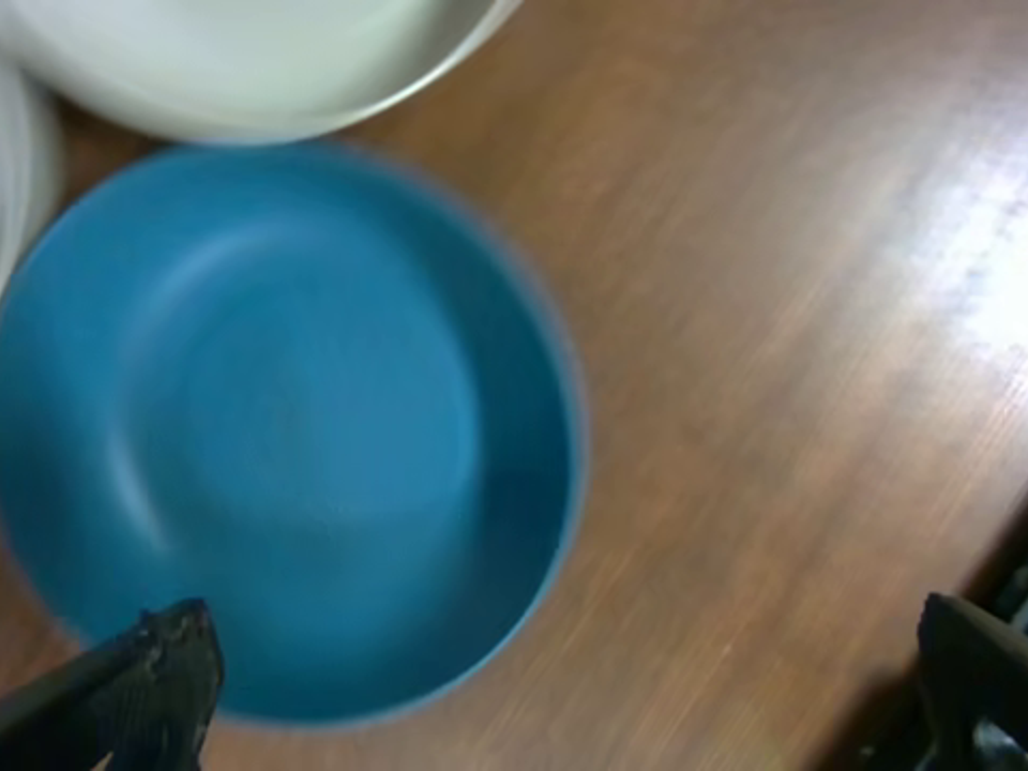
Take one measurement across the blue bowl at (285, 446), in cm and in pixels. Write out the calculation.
True size: about 20.2 cm
Opposite edges: (14, 287), (555, 566)
Size in the image = sqrt((555 - 14)^2 + (566 - 287)^2) = 609 px
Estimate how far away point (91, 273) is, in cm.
23.7
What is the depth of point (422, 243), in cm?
25.6
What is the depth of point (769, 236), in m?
0.267
